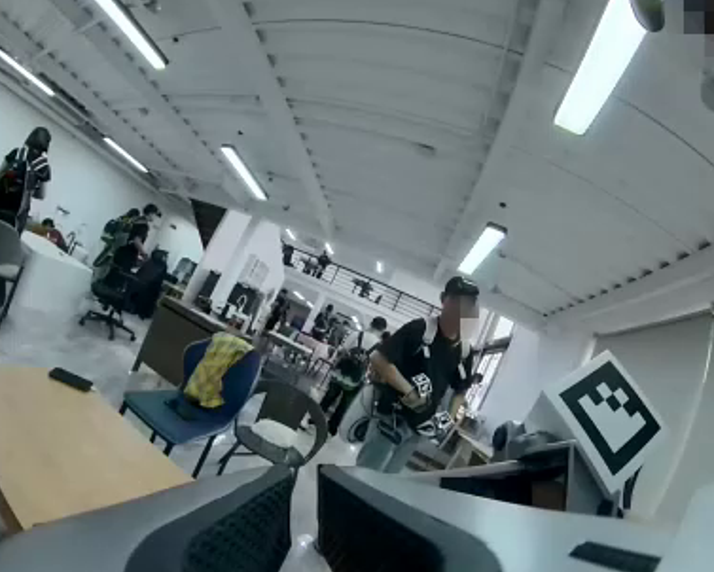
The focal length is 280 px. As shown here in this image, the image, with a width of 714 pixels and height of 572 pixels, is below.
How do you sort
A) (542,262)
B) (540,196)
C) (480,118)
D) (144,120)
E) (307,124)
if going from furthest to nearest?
(144,120)
(542,262)
(307,124)
(540,196)
(480,118)

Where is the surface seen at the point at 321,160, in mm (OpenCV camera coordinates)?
(-391, -1514, 3326)

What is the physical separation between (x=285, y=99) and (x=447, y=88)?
1468 mm

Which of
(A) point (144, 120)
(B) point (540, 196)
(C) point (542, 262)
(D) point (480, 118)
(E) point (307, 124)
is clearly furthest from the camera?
(A) point (144, 120)

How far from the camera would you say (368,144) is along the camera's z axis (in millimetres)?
2800

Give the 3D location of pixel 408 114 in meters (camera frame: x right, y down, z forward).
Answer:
(0.451, -1.413, 2.266)

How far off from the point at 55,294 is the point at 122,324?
80.0 centimetres

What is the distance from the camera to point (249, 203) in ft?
15.915

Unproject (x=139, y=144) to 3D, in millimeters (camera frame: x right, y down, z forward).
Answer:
(-3860, -2807, 4190)

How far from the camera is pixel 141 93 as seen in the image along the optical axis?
2.804 meters

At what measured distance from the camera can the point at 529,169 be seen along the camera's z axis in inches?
87.09

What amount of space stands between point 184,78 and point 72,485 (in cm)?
379.3

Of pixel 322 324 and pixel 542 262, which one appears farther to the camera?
pixel 322 324

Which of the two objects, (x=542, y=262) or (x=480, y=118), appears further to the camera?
(x=542, y=262)

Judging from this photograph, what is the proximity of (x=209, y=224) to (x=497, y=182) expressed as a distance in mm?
4786

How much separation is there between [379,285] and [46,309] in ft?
14.547

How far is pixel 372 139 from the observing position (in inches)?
106.50

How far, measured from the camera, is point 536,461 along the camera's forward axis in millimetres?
123

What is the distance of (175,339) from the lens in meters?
1.963

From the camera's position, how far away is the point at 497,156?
6.742 ft

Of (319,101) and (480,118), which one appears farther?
(319,101)

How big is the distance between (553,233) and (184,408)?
11.092 feet

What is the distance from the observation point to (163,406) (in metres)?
0.991
